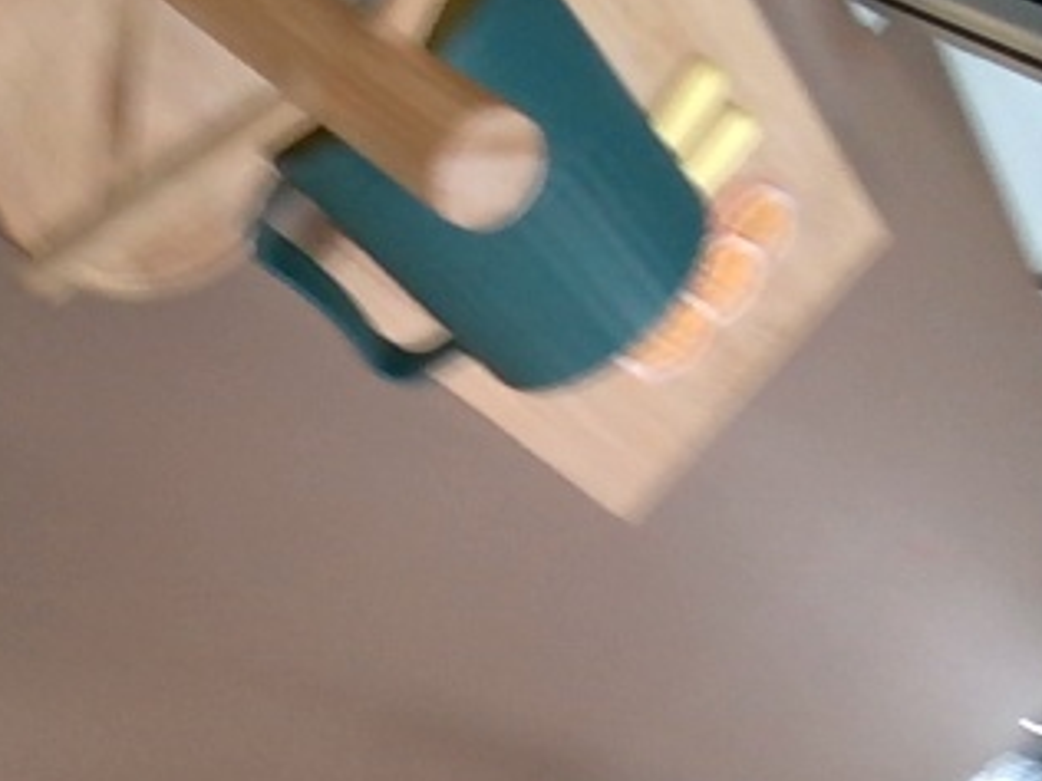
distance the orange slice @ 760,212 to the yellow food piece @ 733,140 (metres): 0.063
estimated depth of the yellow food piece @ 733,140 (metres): 0.661
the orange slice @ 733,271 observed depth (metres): 0.736
